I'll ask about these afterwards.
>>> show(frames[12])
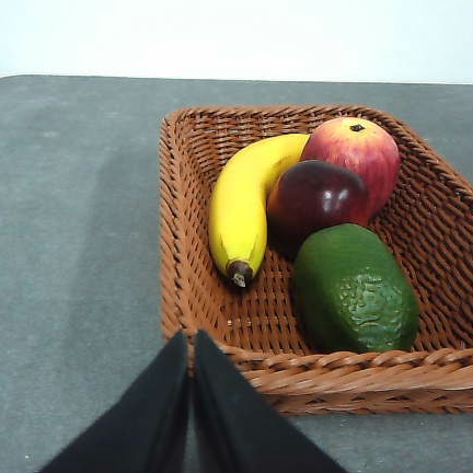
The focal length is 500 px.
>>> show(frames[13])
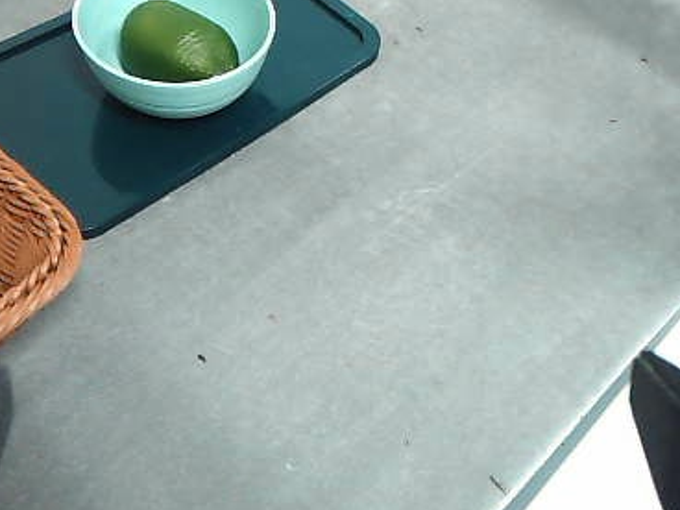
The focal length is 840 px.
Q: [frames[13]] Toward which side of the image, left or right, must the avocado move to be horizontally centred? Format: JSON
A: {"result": "right"}
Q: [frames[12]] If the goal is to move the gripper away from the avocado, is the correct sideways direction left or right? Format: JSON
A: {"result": "left"}
